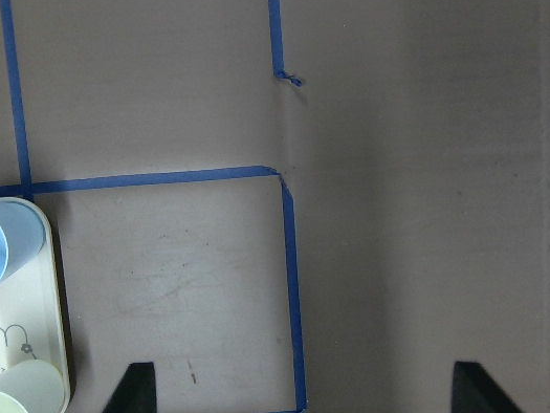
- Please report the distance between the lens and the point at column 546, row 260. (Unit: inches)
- 18.2 inches
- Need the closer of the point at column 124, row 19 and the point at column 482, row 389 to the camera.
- The point at column 482, row 389
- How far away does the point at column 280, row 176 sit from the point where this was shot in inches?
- 17.7 inches
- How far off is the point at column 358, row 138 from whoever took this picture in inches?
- 17.6 inches
